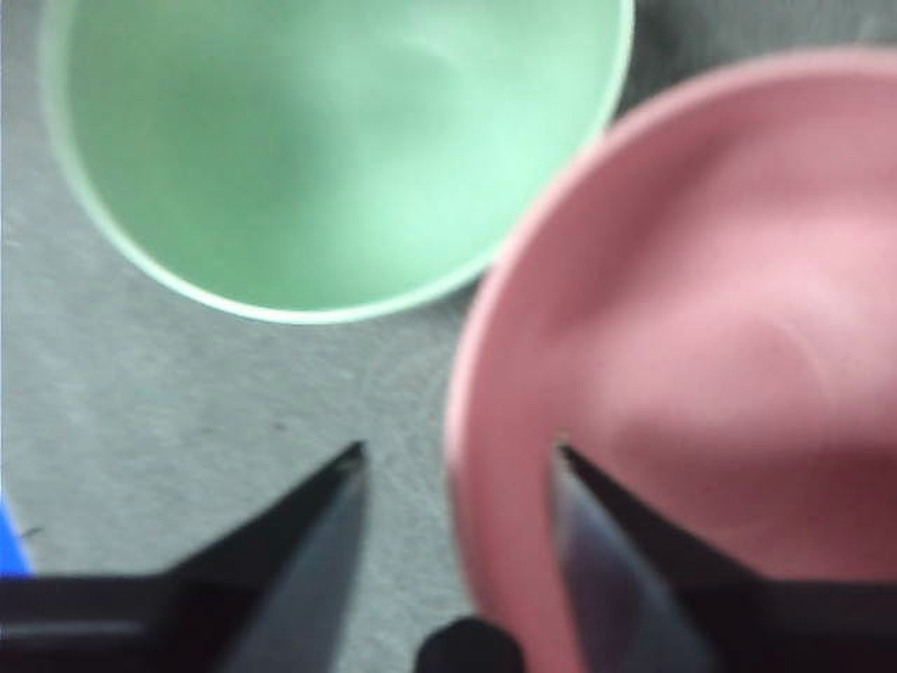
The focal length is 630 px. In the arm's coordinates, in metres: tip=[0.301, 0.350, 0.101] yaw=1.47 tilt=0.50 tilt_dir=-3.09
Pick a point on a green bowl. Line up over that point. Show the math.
Green bowl: pixel (313, 160)
Spot straight below the gripper: (459, 456)
Gap right in the image ≈ -0.059 m
Gap up in the image ≈ 0.098 m
Image right, in the arm's axes = (cos(yaw), sin(yaw)) = (cos(1.47), sin(1.47)) = (0.101, 0.995)
Image up, in the arm's axes = (-sin(yaw), cos(yaw)) = (-0.995, 0.101)
Move = gap right * image right + gap up * image up = -0.059 * (0.101, 0.995) + 0.098 * (-0.995, 0.101) = (-0.103, -0.049) m
Target = tip + move = (0.301, 0.350) + (-0.103, -0.049) = (0.198, 0.301) m
Length of the move = sqrt((-0.103)^2 + (-0.049)^2) = 0.114 m
Lined up to begin with (within 0.02 m)? 0.114 >= 0.02, so no
